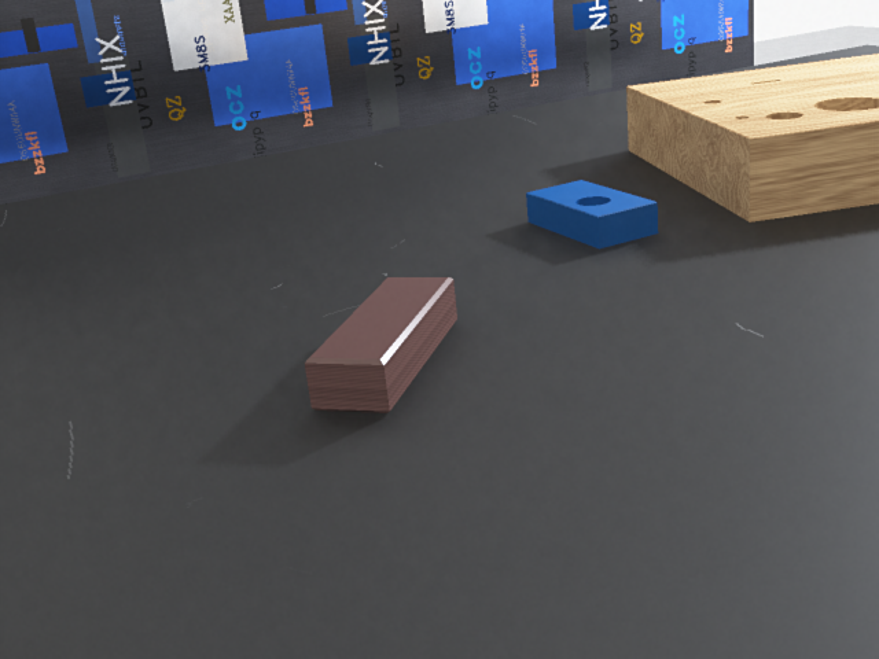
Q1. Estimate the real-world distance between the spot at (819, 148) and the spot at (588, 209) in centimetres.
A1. 11.6 centimetres

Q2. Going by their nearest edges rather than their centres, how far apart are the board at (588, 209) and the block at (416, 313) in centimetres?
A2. 10.6 centimetres

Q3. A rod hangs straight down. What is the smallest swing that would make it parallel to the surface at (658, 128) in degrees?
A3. 0°

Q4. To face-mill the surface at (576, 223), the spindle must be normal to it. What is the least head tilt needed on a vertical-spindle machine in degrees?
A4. 90°

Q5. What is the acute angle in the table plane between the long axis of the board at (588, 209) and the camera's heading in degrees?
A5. 25°

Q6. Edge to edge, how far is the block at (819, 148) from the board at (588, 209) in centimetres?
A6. 4.6 centimetres

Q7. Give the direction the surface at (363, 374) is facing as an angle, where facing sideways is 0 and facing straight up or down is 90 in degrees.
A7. 0°

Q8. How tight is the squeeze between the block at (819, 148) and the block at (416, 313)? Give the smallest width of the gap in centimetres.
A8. 17.8 centimetres

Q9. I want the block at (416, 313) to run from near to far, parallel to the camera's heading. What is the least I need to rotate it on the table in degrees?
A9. 19°

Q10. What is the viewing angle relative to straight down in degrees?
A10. 69°

